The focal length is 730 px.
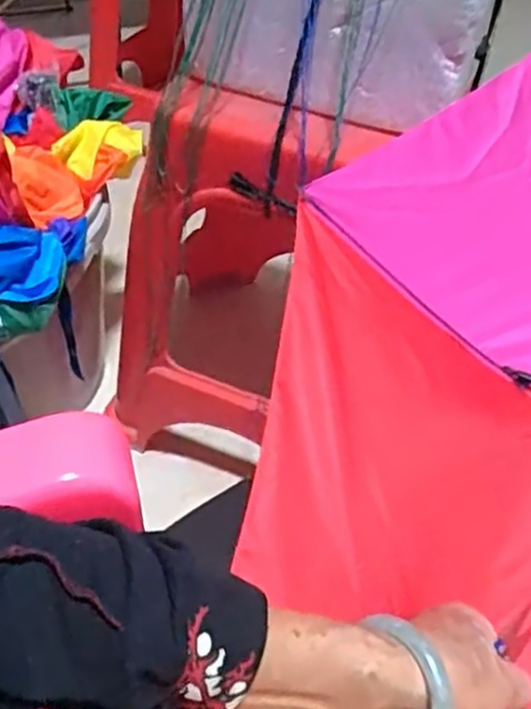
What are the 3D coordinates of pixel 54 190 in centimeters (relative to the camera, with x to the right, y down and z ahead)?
(-24.4, -18.9, 82.8)

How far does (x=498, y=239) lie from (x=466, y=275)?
4.0cm

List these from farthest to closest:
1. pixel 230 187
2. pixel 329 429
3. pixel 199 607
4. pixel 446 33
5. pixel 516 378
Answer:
pixel 230 187
pixel 446 33
pixel 516 378
pixel 329 429
pixel 199 607

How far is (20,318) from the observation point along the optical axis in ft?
2.301

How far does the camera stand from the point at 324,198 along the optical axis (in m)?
0.511

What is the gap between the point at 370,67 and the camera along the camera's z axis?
65.5 cm

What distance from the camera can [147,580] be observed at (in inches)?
13.04

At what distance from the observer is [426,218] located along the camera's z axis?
1.798 feet

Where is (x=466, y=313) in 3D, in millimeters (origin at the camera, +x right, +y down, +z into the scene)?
(151, -31, 555)

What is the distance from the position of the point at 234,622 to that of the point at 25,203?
1.989 feet

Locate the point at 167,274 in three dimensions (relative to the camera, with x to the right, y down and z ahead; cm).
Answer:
(-11.2, -9.1, 82.6)

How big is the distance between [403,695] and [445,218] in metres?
0.338

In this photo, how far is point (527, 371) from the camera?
554 mm

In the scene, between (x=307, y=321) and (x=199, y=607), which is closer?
(x=199, y=607)

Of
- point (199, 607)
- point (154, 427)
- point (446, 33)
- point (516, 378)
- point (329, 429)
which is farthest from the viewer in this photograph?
point (154, 427)

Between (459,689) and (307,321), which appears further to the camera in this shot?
(307,321)

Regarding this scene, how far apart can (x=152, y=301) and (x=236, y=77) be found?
0.271 metres

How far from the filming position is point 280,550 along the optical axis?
417mm

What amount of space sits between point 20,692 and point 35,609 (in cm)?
3.1

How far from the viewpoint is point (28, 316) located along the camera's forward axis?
703mm

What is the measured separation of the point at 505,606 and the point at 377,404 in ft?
0.469

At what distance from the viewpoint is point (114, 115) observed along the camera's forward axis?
3.020ft

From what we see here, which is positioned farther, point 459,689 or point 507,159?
point 507,159
